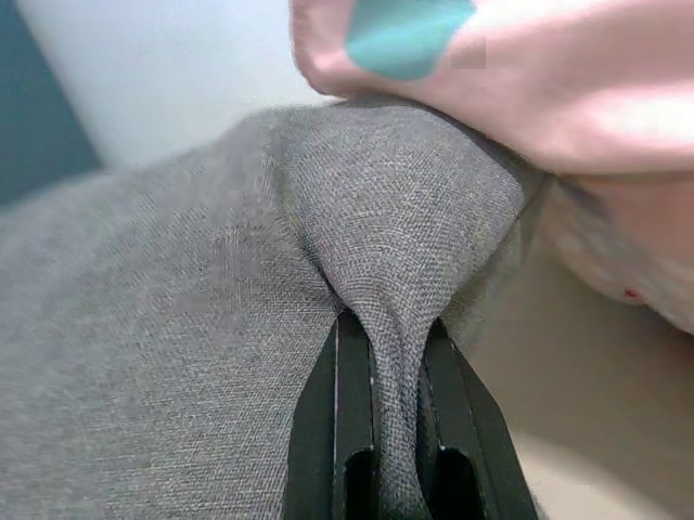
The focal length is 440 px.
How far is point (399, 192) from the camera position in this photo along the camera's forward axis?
103 mm

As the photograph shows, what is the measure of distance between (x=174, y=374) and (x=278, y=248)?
1.57 inches

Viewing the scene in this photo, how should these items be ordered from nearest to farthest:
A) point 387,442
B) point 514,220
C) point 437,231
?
1. point 387,442
2. point 437,231
3. point 514,220

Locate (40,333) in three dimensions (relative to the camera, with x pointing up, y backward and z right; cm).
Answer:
(-2.3, -13.0, -8.9)

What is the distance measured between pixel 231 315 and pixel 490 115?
0.093m

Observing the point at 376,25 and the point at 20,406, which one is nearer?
the point at 20,406

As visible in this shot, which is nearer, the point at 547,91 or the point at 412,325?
the point at 412,325

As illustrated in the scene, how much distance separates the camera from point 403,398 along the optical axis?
0.252 feet

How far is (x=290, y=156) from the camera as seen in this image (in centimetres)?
12.3

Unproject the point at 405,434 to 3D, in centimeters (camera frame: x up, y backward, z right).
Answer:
(-3.0, -7.3, 1.0)

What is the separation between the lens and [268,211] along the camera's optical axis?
0.118 m

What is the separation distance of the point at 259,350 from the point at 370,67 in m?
0.094

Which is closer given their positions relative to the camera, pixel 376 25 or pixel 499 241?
pixel 499 241

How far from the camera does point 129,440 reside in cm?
10.0

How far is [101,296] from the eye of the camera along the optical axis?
0.430 feet

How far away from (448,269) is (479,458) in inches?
1.55

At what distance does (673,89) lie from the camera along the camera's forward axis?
10.9 cm

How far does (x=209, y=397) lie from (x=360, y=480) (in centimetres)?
5.0

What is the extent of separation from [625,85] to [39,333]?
6.91 inches

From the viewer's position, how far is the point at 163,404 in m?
0.104

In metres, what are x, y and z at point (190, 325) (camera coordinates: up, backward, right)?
(-0.018, -0.116, -0.040)

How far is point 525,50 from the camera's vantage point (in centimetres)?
11.8

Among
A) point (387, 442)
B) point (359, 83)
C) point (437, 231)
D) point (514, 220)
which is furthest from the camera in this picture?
point (359, 83)
